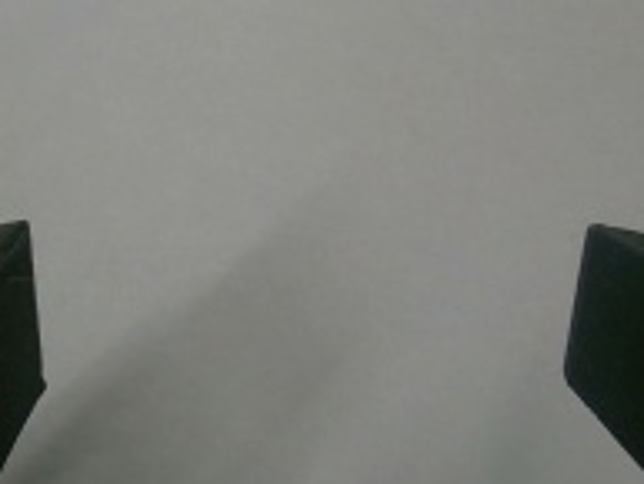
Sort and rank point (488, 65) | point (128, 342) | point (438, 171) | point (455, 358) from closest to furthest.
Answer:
point (128, 342) → point (455, 358) → point (438, 171) → point (488, 65)

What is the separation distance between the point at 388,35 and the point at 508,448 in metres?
0.108

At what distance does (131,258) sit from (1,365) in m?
0.064

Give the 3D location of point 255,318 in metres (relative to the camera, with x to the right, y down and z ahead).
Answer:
(-0.014, 0.016, 0.147)

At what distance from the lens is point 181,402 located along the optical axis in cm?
13.4

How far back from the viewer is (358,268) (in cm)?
16.0

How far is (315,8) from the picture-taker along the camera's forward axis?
0.193m

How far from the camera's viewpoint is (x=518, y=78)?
204 millimetres

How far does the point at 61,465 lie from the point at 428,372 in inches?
2.98

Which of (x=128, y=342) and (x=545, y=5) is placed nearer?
(x=128, y=342)

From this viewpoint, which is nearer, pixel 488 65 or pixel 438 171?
pixel 438 171

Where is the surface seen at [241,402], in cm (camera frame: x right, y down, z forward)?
(-1.6, 3.1, 13.8)

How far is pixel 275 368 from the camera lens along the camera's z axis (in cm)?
14.3

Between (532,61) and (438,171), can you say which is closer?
(438,171)

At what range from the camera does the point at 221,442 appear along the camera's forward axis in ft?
0.438

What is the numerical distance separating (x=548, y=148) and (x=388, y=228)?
55 mm

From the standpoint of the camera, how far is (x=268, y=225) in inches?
6.21

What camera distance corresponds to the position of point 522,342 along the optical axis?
0.543 ft

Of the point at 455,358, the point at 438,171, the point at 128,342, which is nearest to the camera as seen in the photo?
the point at 128,342

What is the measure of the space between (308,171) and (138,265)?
0.152 ft

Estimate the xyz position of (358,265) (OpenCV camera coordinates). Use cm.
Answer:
(0.7, 0.5, 16.1)

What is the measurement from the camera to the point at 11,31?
159 mm

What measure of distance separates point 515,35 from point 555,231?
63 mm
